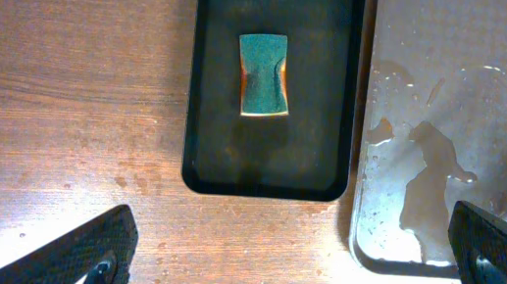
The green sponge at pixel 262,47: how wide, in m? It's about 0.050 m across.
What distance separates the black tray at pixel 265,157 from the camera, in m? About 0.396 m.
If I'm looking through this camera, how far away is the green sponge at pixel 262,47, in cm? Approximately 36.8 cm.
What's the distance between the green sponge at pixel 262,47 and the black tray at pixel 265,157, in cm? 13.4 cm
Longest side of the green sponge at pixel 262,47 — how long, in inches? Somewhere around 3.7 in.
